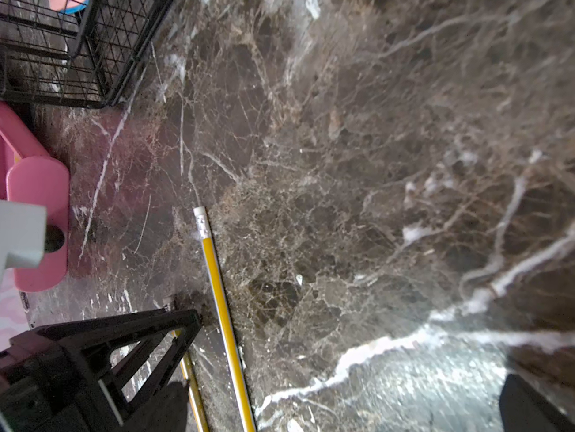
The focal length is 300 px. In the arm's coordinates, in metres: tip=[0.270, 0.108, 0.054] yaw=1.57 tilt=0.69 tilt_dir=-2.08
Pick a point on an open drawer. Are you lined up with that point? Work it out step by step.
Open drawer: pixel (39, 184)
Where the gripper would land if lowered vertically: (399, 340)
Offset right in the picture ≈ -0.389 m
Offset up in the picture ≈ 0.060 m
Picture right, in the arm's axes = (cos(yaw), sin(yaw)) = (cos(1.57), sin(1.57)) = (0.001, 1.000)
Picture up, in the arm's axes = (-sin(yaw), cos(yaw)) = (-1.000, 0.001)
Move = offset right × picture right + offset up × picture up = -0.389 × (0.001, 1.000) + 0.060 × (-1.000, 0.001) = (-0.060, -0.389) m
Target = tip + move = (0.270, 0.108) + (-0.060, -0.389) = (0.210, -0.281) m
Distance to move = √((-0.060)² + (-0.389)²) = 0.394 m
Lined up (within 0.02 m)? 0.394 ≥ 0.02, so no
